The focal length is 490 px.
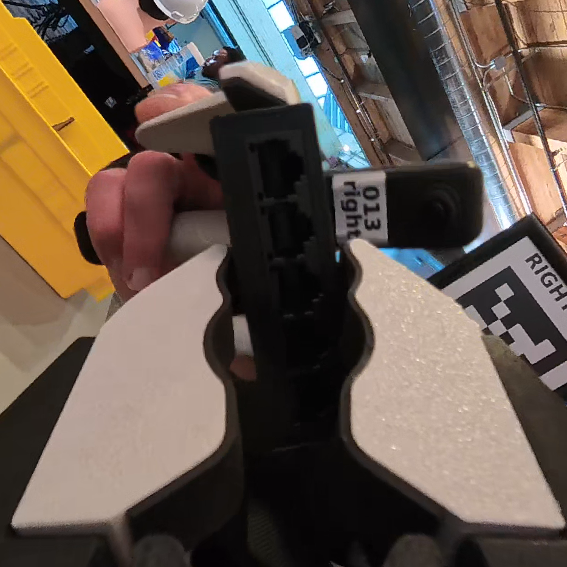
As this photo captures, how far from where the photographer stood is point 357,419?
0.248 ft

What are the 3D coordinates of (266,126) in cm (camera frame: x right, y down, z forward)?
(-0.3, -3.5, 10.8)

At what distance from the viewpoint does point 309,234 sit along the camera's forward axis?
4.53 inches

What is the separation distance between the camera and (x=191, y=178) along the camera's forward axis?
221 millimetres

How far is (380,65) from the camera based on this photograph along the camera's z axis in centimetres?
441.0

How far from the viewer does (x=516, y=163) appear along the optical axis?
16.043ft

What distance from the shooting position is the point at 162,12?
1.665 metres

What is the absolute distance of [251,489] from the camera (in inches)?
16.03

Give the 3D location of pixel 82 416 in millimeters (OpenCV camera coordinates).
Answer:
(-31, 21, 77)

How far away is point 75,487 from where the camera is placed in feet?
0.218

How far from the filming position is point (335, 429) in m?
0.123
